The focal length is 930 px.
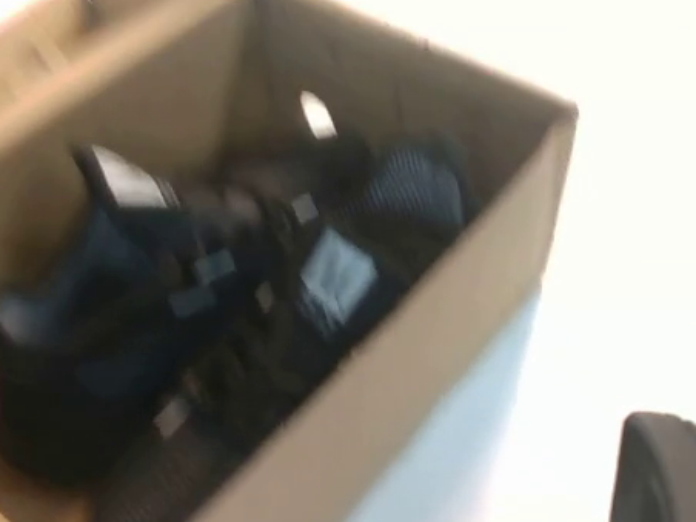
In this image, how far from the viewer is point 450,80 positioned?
490 mm

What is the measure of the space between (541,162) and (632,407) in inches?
5.60

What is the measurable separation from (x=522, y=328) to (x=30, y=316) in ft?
0.859

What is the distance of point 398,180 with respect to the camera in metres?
0.437

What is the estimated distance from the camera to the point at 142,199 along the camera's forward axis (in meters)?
0.437

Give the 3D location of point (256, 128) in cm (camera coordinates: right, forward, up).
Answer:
(-5.8, 59.0, 8.3)

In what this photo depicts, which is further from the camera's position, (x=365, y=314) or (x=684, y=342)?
(x=684, y=342)

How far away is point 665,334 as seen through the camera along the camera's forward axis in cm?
51.4

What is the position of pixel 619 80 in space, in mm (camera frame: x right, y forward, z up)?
(190, 663, 126)

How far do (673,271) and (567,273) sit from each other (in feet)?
0.198

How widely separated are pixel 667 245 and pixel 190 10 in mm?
305

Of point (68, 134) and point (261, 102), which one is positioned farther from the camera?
point (261, 102)

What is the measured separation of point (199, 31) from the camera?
0.515m

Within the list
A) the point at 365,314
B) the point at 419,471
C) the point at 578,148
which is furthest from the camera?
the point at 578,148

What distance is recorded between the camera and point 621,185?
594 mm

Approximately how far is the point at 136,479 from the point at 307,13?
0.273 metres

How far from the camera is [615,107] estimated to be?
2.114 ft

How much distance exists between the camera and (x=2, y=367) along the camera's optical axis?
410 millimetres

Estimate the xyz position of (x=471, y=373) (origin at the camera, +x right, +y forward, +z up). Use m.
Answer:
(0.066, 0.500, -0.060)

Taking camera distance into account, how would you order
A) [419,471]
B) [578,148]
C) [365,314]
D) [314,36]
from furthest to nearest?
1. [578,148]
2. [314,36]
3. [419,471]
4. [365,314]

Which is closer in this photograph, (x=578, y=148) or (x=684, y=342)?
(x=684, y=342)

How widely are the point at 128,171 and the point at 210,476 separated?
147 millimetres

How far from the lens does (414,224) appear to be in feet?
1.408
